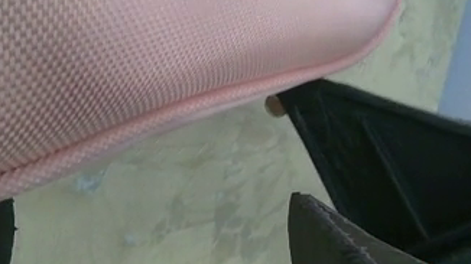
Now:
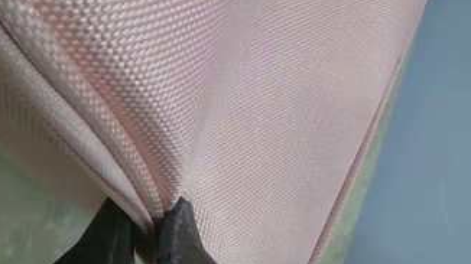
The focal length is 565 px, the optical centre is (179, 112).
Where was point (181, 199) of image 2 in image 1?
moved
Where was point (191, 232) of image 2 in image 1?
on the gripper
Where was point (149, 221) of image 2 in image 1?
on the gripper
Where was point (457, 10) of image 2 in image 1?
out of view
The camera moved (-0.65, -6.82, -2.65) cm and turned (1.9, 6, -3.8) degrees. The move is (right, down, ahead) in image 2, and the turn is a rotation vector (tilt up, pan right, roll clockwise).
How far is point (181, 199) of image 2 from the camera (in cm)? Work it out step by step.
Same point in image 1: it moved, so can't triangulate
Estimated depth ≈ 13.2 cm
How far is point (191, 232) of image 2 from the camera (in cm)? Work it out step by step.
Same point in image 1: it moves with the camera, so can't triangulate
Estimated depth ≈ 11.4 cm
